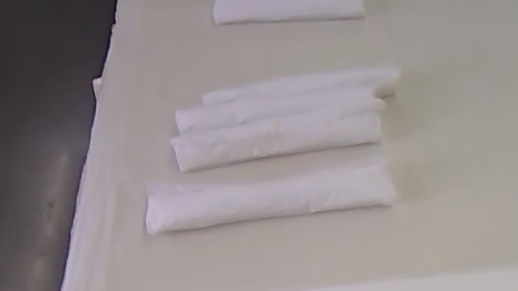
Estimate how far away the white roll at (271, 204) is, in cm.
63.1
